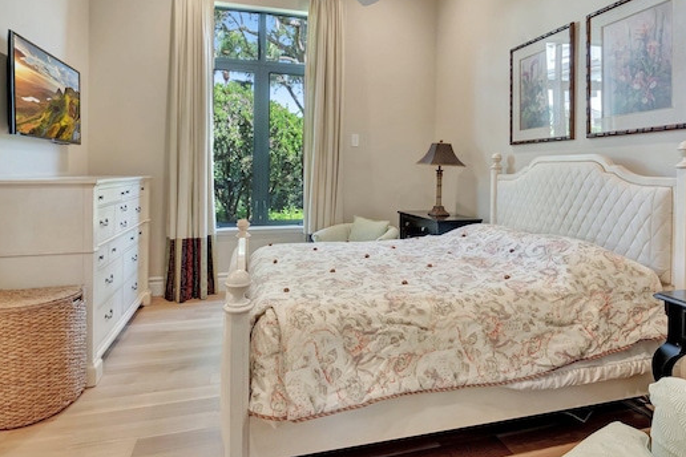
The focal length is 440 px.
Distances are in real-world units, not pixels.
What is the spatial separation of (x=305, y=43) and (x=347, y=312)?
3.54m

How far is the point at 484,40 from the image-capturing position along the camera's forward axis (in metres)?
3.68

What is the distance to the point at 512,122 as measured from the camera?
131 inches

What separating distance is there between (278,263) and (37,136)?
1753mm

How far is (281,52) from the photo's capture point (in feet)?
14.3

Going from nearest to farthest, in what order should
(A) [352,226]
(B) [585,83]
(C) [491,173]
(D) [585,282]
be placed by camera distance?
(D) [585,282] < (B) [585,83] < (C) [491,173] < (A) [352,226]

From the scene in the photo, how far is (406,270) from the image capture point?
2190mm

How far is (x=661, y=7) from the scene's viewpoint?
2139mm

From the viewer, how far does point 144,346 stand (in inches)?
116

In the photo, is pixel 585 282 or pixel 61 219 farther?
pixel 61 219

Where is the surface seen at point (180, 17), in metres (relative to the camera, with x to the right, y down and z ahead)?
(-1.39, -1.81, 3.82)

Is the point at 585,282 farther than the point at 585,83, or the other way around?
the point at 585,83

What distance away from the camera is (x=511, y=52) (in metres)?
3.32

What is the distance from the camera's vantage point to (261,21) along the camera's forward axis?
4.27 meters

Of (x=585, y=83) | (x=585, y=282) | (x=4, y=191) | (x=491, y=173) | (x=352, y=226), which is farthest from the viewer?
(x=352, y=226)

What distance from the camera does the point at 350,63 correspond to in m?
4.35

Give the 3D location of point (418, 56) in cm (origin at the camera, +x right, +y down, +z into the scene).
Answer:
(79, -179, 453)

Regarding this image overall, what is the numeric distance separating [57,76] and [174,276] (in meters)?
1.78

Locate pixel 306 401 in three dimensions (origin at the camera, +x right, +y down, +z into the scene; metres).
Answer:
(-0.12, 0.58, 1.45)

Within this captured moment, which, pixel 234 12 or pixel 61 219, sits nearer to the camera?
pixel 61 219

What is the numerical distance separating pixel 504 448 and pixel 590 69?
2.19 meters

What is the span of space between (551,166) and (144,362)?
2.81 m

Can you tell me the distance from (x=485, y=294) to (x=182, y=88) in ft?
10.6
